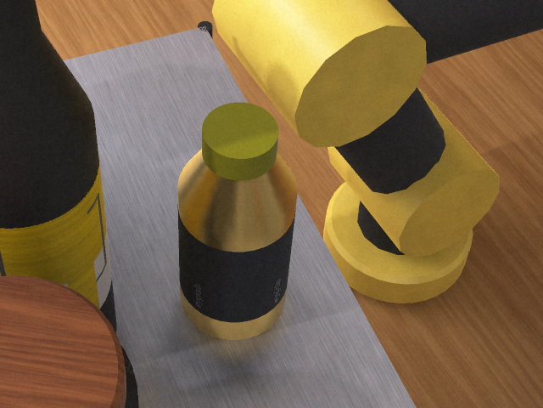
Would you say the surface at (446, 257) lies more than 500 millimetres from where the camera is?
yes
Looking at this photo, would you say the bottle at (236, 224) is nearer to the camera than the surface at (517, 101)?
yes
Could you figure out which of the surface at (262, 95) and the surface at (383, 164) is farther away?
the surface at (262, 95)
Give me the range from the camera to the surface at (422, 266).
853 millimetres
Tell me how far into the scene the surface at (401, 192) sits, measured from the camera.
782 millimetres
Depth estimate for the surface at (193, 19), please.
1070 millimetres
